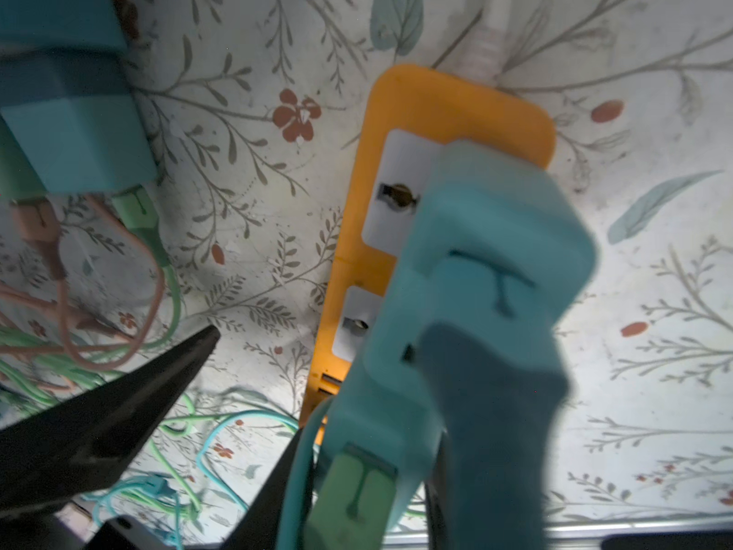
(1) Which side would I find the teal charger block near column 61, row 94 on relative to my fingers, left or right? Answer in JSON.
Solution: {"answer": "left"}
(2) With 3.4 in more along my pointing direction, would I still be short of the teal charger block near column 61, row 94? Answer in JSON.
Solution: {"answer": false}
